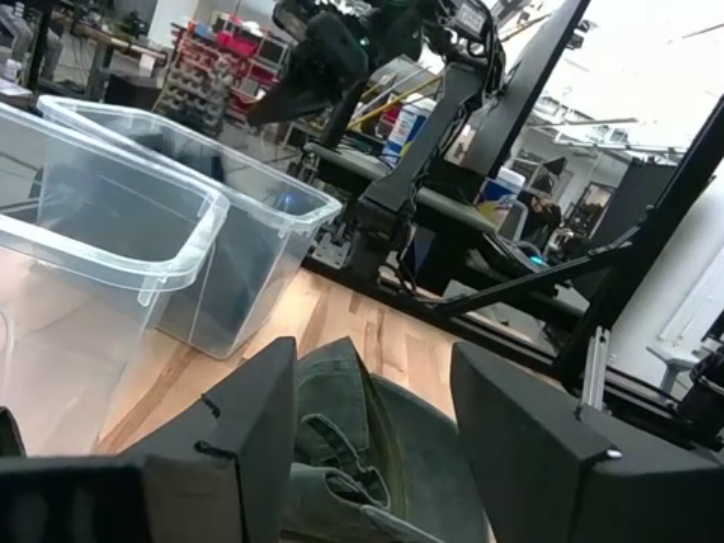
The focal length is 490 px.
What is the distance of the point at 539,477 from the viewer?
7.2cm

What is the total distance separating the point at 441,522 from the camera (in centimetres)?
33.1

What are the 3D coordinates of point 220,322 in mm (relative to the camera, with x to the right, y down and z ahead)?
(-131, 47, 447)

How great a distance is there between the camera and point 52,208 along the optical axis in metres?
0.44

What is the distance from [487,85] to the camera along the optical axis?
732 mm

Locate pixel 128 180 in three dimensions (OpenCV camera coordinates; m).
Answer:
(-0.210, -0.082, 0.429)

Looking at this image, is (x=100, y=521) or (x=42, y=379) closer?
(x=100, y=521)

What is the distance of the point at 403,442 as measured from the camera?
38.2cm

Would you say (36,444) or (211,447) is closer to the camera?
(211,447)

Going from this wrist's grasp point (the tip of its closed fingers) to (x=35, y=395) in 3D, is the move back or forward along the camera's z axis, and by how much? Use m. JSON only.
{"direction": "forward", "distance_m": 0.149}

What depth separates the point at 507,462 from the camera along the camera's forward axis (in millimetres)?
81

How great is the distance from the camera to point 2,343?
0.24m

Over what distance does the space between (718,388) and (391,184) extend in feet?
1.83

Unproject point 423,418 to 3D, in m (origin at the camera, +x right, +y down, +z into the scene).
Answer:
(0.049, 0.119, 0.396)

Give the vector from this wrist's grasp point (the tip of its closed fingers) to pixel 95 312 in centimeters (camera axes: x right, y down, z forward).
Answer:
(-14.0, 0.1, 13.1)

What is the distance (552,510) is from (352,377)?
0.33 m

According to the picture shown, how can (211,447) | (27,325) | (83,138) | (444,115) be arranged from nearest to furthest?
(211,447)
(27,325)
(83,138)
(444,115)

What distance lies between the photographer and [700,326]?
3.26m

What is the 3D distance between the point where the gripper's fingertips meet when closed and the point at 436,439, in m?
0.30

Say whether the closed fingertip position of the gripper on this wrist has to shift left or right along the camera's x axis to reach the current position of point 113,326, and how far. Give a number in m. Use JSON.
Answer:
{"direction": "left", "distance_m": 0.133}

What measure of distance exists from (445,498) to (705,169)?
669 millimetres

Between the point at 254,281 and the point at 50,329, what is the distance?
21.0cm

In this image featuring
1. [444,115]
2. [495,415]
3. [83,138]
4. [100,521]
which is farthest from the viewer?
[444,115]

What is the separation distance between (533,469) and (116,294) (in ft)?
0.73

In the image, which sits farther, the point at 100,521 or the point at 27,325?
the point at 27,325

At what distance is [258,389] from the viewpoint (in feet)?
0.25

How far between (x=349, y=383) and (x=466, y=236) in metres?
0.80
